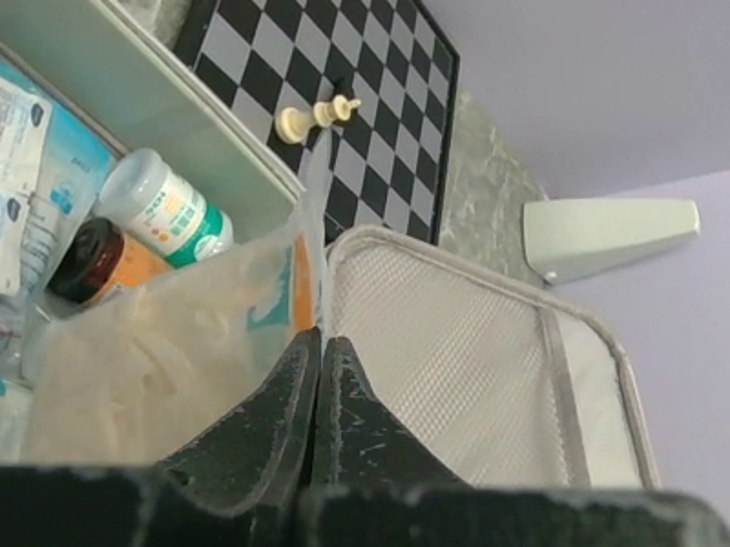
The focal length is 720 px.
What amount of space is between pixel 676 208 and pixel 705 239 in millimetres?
72

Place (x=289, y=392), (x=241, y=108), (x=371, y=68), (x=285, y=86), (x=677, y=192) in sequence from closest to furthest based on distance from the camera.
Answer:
1. (x=289, y=392)
2. (x=241, y=108)
3. (x=285, y=86)
4. (x=371, y=68)
5. (x=677, y=192)

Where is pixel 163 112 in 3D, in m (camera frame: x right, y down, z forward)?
(-0.103, -0.082, 0.361)

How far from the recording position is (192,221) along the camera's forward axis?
379 millimetres

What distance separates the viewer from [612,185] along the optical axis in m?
0.968

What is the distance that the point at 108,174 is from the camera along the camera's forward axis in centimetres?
37.2

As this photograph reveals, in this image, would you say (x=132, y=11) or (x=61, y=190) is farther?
(x=132, y=11)

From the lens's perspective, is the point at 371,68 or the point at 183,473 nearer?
the point at 183,473

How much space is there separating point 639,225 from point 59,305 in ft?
2.318

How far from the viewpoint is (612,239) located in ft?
2.837

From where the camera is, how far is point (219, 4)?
0.468 meters

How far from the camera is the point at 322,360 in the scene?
12.8 centimetres

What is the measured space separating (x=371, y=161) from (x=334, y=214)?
7.7 cm

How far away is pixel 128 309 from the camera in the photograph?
0.192m

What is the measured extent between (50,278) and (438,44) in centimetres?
51.7

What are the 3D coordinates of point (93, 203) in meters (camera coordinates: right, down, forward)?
(-0.138, -0.036, 0.361)

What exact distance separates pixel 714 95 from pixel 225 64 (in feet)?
1.904

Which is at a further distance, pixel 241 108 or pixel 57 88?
pixel 241 108

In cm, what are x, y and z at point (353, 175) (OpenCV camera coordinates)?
(-1.0, -7.8, 57.0)

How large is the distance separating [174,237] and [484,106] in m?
0.572

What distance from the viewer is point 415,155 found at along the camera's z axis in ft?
2.163

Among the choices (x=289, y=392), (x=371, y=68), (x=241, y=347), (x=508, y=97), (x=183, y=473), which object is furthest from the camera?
(x=508, y=97)

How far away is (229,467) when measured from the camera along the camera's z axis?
81 millimetres
